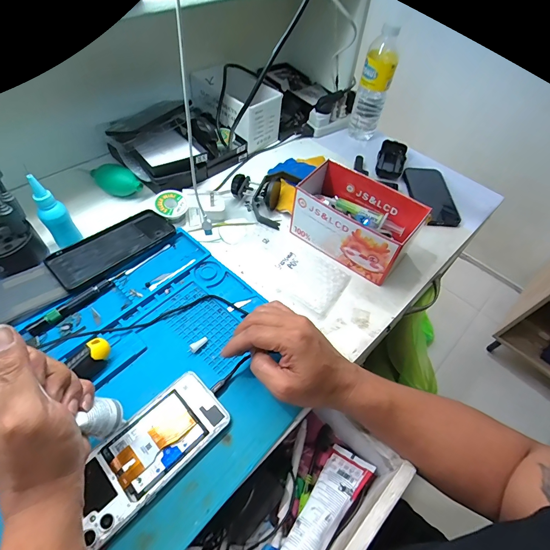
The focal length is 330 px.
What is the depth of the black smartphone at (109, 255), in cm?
48.1
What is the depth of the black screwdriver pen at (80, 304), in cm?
42.5
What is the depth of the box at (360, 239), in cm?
49.9
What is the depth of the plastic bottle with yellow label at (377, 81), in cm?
66.0
